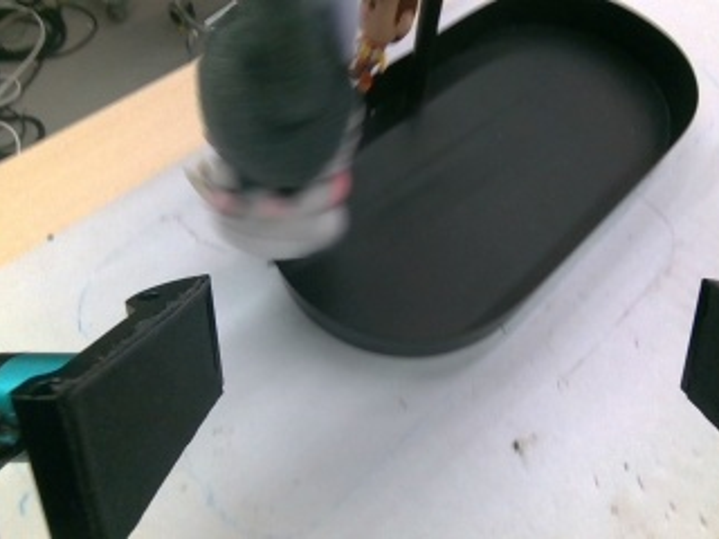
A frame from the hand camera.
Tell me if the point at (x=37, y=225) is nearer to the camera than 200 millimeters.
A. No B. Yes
A
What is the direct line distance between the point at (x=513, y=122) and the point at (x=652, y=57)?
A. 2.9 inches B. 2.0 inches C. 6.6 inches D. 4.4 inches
D
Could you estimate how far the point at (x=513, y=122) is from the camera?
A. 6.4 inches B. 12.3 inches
B
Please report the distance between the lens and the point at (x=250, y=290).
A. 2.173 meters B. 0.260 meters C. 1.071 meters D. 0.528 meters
B
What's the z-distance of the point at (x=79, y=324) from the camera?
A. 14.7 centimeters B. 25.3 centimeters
B
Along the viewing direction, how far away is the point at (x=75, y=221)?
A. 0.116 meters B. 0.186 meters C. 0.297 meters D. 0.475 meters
C
